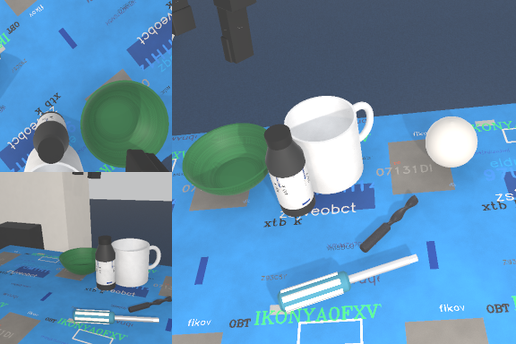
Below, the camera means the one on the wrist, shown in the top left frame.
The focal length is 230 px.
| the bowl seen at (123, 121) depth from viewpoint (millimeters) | 391 |
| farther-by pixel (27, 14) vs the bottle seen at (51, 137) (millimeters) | 106 |
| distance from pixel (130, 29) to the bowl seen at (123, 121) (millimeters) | 150 |
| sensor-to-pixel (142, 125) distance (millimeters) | 389 |
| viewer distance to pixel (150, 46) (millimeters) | 394 |
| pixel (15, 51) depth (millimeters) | 361 |
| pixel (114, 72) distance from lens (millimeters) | 388 |
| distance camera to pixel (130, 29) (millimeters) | 388 |
